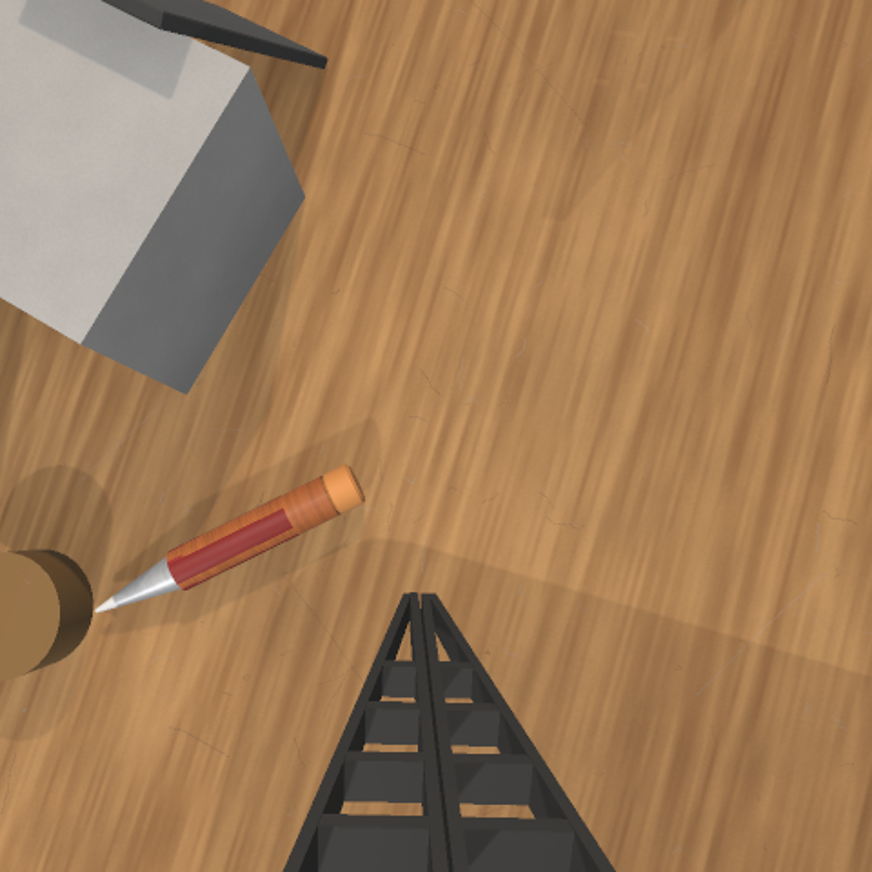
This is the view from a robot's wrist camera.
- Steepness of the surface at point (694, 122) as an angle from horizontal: 0 degrees
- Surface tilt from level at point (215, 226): 90 degrees
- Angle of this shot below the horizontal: 83 degrees
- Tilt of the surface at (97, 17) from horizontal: 0 degrees
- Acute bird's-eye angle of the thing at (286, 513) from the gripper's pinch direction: 27 degrees
